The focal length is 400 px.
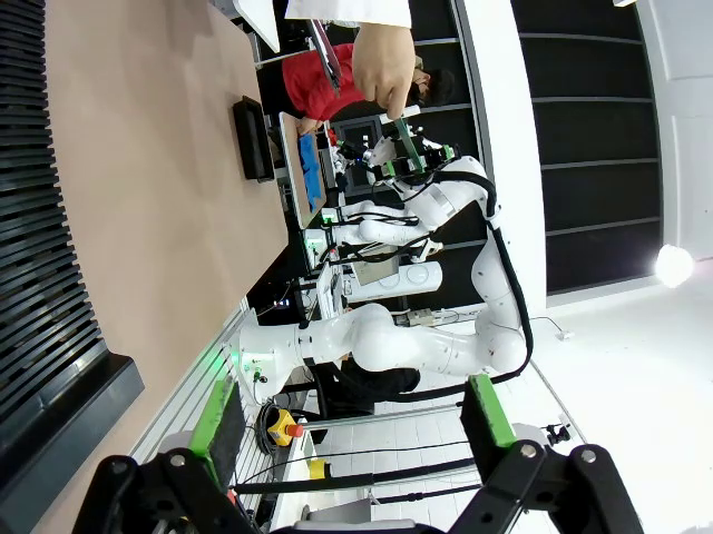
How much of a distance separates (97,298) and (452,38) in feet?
16.83

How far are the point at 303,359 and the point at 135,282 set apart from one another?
2.264 feet

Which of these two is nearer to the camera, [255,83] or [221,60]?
[221,60]

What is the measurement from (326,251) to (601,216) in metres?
4.54

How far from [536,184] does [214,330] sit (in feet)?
16.29

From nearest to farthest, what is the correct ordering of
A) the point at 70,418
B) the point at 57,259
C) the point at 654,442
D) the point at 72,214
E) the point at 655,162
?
the point at 70,418 < the point at 57,259 < the point at 72,214 < the point at 654,442 < the point at 655,162

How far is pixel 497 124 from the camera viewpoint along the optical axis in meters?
4.44

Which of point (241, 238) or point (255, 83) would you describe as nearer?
point (241, 238)

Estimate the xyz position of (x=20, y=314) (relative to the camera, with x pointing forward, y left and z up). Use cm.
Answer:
(19.5, 21.6, -2.7)

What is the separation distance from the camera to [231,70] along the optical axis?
0.77m

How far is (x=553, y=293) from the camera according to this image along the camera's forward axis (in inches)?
208.11

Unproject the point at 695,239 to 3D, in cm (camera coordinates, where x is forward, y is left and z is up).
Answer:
(418.2, -473.1, 46.5)

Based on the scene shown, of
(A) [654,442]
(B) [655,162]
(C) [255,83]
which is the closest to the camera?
(C) [255,83]

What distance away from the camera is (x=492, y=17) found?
3.98m

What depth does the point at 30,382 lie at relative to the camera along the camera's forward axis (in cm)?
19.0

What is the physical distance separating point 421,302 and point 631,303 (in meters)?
3.06

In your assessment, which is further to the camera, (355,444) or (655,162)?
(655,162)

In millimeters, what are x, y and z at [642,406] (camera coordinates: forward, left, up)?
(3041, -2750, -1286)

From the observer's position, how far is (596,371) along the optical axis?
147.98 inches

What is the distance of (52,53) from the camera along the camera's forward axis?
0.25 meters

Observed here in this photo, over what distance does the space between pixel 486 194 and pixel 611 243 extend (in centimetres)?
538.5

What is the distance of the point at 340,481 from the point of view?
2.241 ft

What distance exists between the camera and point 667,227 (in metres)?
4.76
